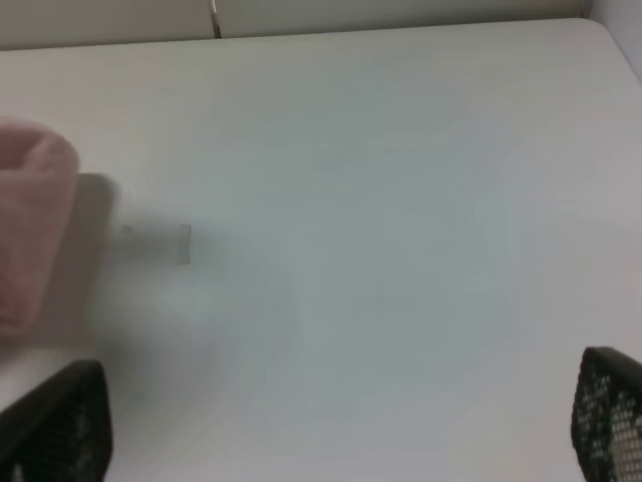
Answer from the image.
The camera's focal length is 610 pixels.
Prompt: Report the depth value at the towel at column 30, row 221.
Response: 43.4 cm.

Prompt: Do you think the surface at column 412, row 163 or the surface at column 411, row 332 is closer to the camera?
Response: The surface at column 411, row 332.

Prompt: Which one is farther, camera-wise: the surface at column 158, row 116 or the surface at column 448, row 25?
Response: The surface at column 448, row 25.

